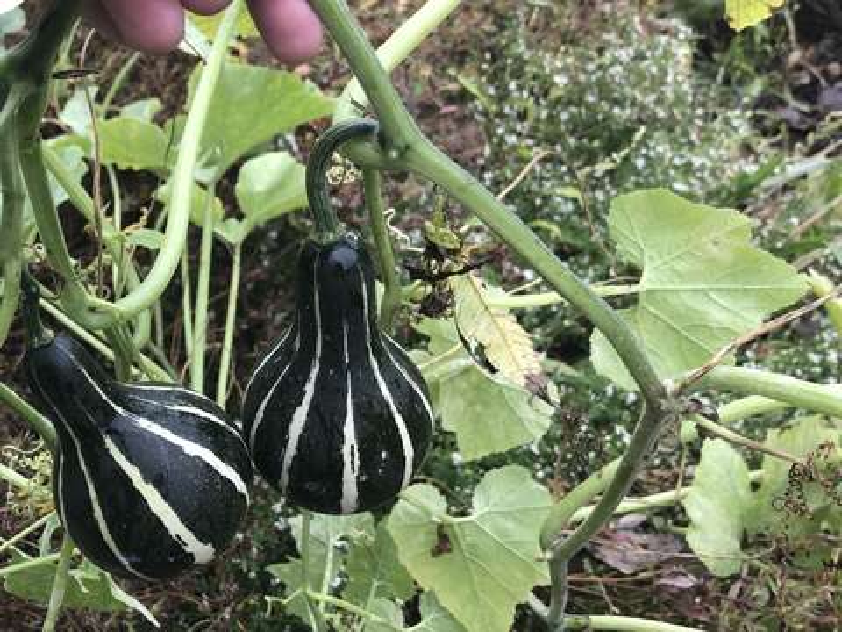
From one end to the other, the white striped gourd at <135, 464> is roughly 9.3 cm.
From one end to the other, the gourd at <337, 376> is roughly 11.8 cm.
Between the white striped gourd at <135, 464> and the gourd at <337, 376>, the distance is 6.7 cm.
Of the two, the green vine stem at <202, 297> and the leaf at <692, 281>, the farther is the green vine stem.
